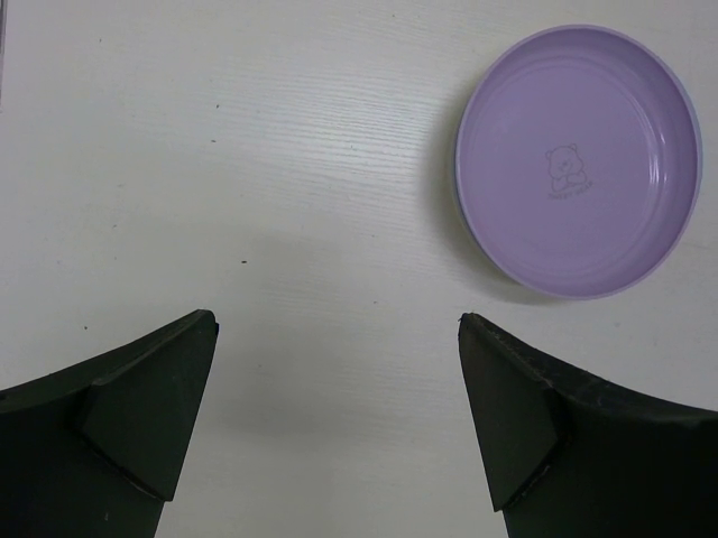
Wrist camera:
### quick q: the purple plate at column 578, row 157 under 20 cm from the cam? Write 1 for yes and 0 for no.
0

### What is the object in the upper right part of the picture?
It is a round purple plate with a raised rim and a small bear design.

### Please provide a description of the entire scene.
The photo looks down on a pale, whitish surface with fine grain lines and several small dark specks. A round purple plate bearing a small bear design rests at the upper right. Dark gripper fingers extend into view from the lower left and lower right, with nothing held between them.

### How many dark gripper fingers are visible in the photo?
Two dark gripper fingers are visible.

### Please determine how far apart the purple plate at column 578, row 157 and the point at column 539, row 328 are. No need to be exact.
About 14 cm.

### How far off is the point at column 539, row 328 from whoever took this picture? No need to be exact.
Approximately 37 cm.

